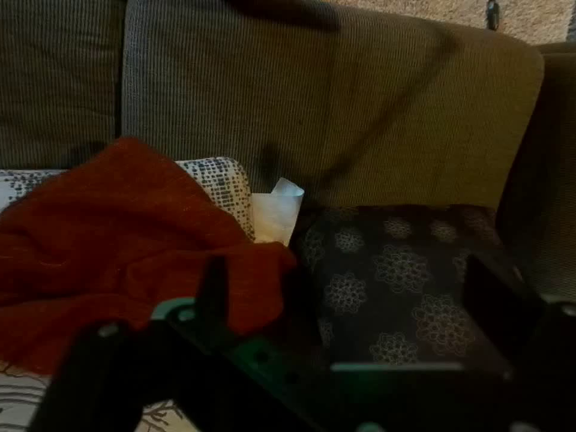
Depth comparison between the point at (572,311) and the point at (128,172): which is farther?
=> the point at (128,172)
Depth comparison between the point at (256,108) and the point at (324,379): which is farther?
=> the point at (256,108)
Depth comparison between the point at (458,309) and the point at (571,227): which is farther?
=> the point at (571,227)
